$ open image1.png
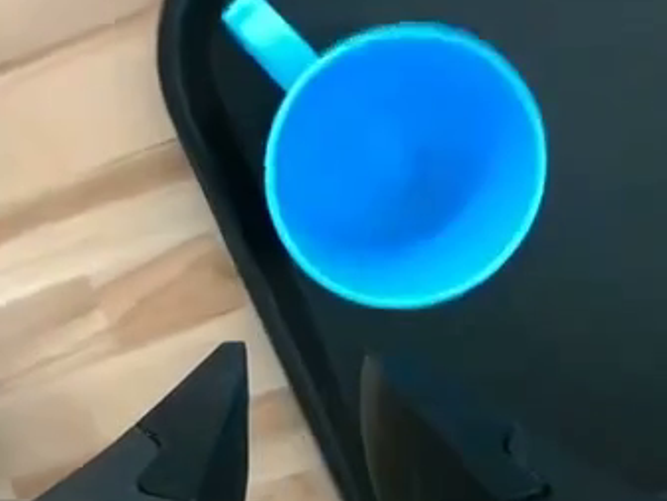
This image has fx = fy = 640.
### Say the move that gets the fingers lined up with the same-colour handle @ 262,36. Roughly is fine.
left 0.01 m; up 0.05 m

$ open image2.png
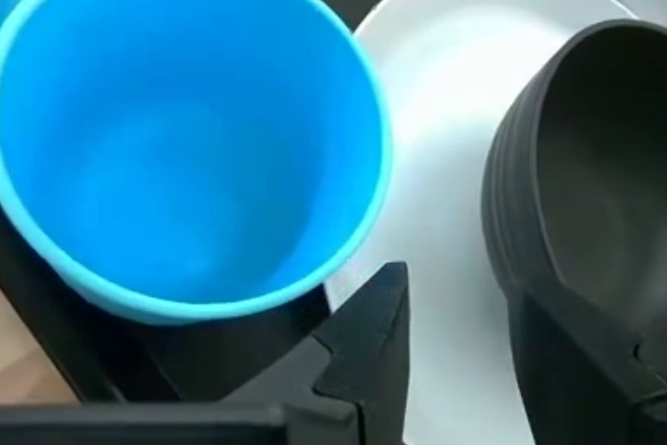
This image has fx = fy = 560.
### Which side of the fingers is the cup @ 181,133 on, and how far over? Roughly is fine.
left 0.09 m

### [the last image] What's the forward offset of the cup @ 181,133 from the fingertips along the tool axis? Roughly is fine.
0.09 m

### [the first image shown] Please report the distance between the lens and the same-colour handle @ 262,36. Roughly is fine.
0.20 m

